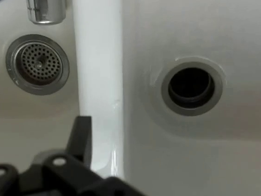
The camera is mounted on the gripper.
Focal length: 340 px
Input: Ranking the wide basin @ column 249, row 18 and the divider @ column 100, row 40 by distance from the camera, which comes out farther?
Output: The wide basin
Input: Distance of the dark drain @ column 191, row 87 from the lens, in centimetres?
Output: ~66.9 centimetres
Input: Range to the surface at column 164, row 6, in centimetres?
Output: ~58.2 centimetres
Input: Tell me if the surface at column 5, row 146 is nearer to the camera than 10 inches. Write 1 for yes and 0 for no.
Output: 0
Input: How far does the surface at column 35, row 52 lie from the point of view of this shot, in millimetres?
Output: ~586 millimetres
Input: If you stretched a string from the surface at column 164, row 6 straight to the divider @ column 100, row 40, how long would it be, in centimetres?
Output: ~25.7 centimetres
